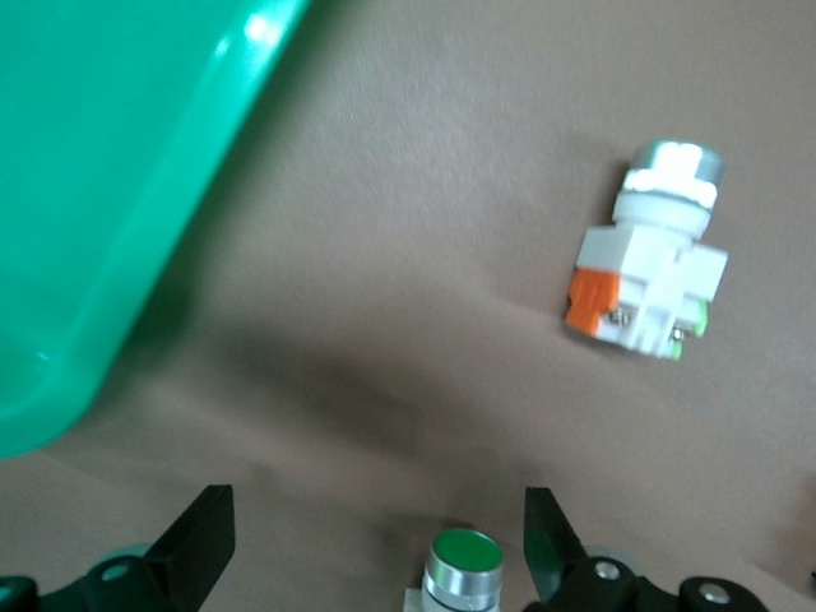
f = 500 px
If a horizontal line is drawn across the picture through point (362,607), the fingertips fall above it.
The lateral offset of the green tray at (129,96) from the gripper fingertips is 79 millimeters left.
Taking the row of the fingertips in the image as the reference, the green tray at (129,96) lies above it.
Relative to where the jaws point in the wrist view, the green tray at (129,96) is 131 millimeters up.
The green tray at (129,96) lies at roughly 155 millimeters from the camera.
